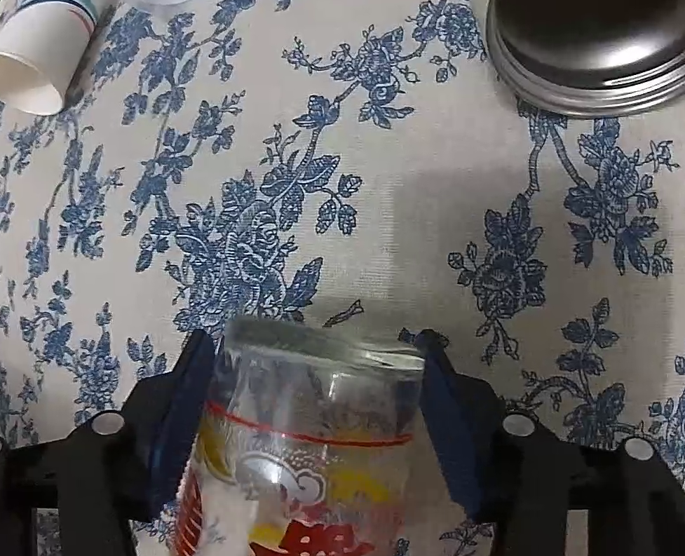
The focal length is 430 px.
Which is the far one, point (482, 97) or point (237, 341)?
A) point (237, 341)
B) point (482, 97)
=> B
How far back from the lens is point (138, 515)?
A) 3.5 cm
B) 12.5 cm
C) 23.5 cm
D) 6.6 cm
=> D
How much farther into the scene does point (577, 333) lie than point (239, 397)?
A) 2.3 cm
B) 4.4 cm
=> A
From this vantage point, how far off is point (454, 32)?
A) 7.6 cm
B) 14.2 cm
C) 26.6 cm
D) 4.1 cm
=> B
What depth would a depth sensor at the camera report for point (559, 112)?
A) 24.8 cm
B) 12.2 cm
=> B
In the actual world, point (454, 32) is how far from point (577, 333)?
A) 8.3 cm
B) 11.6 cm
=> B
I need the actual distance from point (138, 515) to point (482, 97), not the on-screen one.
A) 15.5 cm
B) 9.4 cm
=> A
